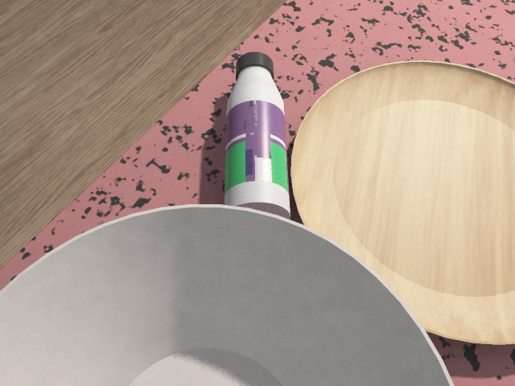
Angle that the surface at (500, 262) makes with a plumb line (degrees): 90
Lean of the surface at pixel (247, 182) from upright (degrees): 73
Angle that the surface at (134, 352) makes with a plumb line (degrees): 44
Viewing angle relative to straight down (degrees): 31
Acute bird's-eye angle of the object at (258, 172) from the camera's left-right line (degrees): 89
